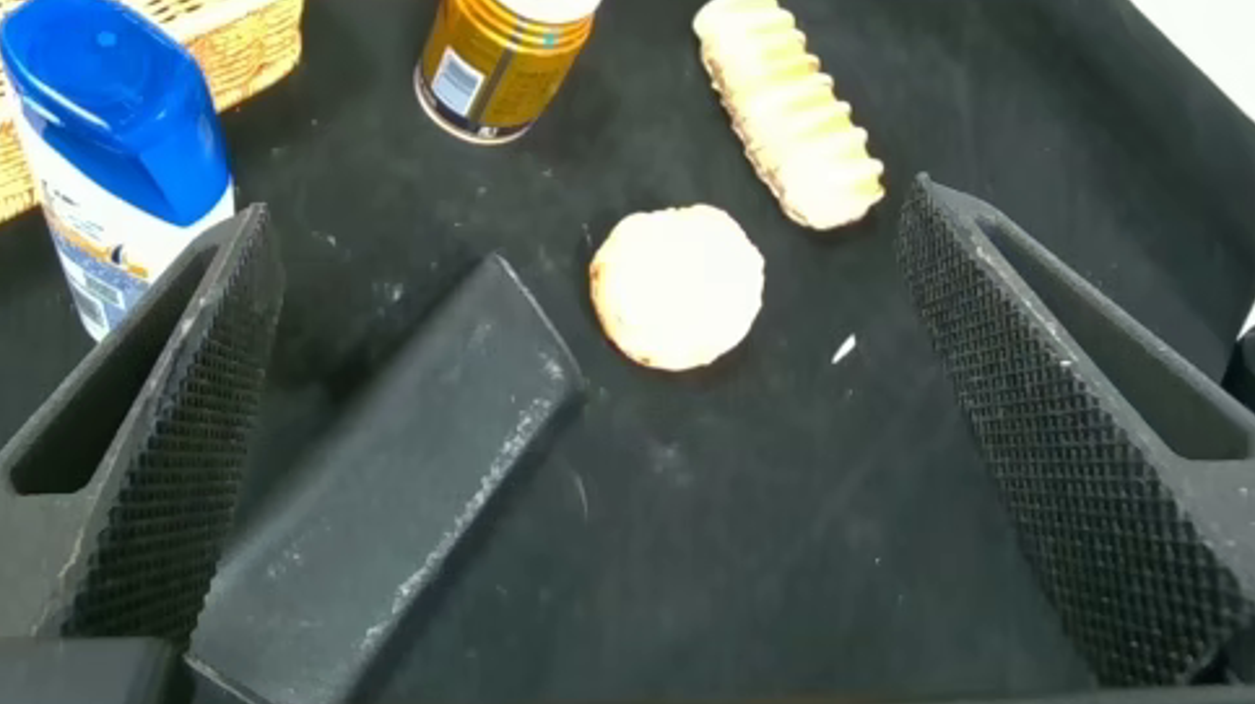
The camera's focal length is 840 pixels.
**Question:** Is the blue cap at pixel <107, 79> wider than 2 cm across? (yes/no)
**Answer:** Yes.

**Question:** Hey, the place where the blue-capped bottle at pixel <118, 131> is: how would the blue cap at pixel <107, 79> have to move to get there, in the camera's left/right, up/down and forward/back?
**Answer:** 0 cm to the right / 1 cm down / 0 cm back.

